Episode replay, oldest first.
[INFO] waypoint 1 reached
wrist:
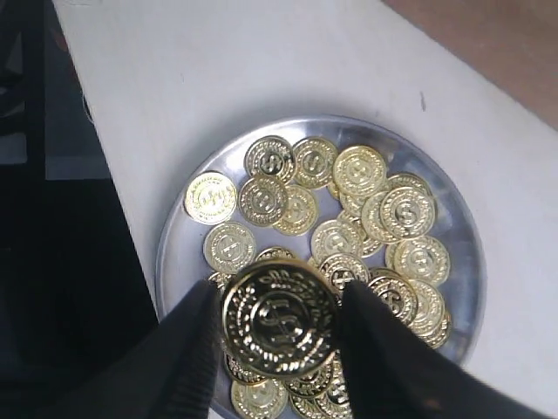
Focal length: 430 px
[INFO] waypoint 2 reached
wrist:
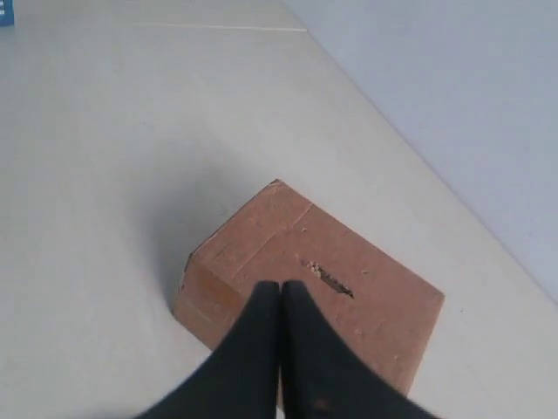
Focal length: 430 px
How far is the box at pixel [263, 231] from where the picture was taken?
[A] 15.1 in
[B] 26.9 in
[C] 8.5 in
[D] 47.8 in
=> A
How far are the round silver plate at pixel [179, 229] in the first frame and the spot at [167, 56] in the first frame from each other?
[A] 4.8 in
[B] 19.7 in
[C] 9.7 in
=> A
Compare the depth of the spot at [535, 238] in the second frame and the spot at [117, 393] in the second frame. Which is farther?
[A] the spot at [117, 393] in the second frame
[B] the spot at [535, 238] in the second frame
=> B
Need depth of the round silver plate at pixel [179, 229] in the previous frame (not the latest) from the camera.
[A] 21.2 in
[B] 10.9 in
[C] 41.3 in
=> B
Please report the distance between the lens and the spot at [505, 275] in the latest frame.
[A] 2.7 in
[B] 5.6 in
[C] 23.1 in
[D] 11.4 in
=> C
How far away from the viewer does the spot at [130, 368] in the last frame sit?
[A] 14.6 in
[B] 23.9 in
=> A
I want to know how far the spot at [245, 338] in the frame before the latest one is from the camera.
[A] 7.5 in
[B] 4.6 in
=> B
